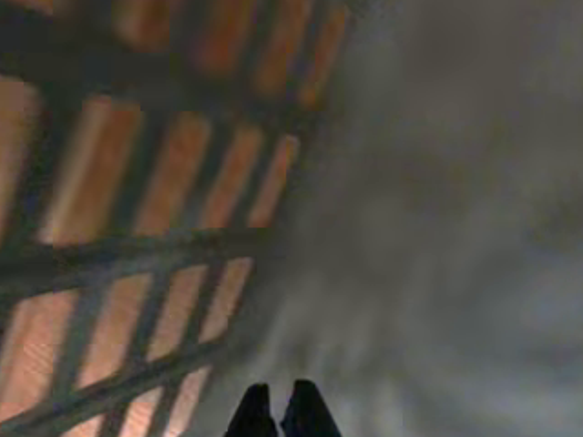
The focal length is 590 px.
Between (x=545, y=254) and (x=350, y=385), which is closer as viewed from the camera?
(x=545, y=254)

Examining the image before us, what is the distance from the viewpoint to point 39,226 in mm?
105

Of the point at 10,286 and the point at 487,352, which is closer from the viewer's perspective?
the point at 10,286

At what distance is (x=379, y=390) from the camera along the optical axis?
0.18 metres

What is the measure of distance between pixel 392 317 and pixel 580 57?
90mm

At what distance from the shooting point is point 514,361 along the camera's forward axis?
0.556 feet

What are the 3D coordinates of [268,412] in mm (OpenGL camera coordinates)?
(-3, -27, -84)

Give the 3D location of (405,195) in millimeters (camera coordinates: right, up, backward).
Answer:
(34, 7, -176)

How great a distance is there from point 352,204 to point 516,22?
6.9cm

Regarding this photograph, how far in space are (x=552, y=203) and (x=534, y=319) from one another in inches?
1.31

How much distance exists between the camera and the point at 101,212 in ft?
0.38

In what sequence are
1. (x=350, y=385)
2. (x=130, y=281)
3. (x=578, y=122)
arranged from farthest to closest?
(x=350, y=385)
(x=578, y=122)
(x=130, y=281)

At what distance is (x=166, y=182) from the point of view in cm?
12.8

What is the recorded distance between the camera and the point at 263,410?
0.08m

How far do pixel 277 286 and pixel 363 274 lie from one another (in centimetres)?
2.8

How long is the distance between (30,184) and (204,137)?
0.04 metres

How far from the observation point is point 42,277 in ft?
0.36

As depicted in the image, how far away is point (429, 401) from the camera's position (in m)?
0.18

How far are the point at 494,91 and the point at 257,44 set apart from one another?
72 millimetres

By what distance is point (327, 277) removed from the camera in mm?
186

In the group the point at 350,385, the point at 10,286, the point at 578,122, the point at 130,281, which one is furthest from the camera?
the point at 350,385

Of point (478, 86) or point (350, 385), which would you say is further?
point (350, 385)

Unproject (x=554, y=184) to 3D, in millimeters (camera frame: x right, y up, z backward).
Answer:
(72, 9, -162)
